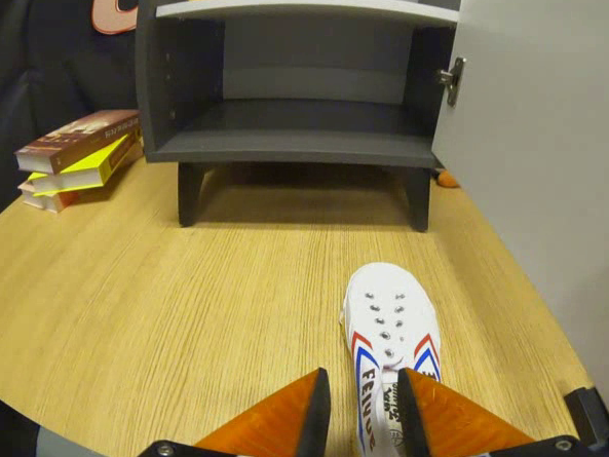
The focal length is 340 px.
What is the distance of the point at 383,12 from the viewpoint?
0.939 feet

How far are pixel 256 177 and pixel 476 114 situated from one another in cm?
35.6

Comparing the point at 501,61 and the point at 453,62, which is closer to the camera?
the point at 501,61

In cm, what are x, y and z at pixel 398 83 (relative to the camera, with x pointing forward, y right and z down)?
(55.1, 16.2, -30.9)

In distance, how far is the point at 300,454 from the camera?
0.08 metres

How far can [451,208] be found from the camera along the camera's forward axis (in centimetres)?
48.3

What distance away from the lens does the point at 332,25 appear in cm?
47.8

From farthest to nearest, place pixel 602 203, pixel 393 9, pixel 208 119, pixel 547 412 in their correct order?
1. pixel 208 119
2. pixel 393 9
3. pixel 547 412
4. pixel 602 203

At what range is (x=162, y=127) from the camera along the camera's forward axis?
35.2cm

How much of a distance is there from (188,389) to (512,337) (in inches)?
12.21

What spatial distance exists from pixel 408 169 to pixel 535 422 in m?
0.37

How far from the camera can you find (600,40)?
0.10 m

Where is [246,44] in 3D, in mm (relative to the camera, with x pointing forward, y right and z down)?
(507, -117, -368)

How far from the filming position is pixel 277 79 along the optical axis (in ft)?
1.81

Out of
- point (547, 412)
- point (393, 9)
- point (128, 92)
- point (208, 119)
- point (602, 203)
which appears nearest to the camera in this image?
point (602, 203)

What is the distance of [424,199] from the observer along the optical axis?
16.43 inches

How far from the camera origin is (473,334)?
0.28 metres

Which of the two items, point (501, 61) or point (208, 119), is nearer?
point (501, 61)

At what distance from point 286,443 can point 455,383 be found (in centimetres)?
21.9

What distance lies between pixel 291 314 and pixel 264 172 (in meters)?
0.32

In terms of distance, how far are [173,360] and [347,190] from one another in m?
0.37

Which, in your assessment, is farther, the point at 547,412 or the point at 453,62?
the point at 453,62

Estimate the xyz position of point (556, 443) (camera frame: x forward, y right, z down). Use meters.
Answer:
(0.051, 0.063, 0.066)
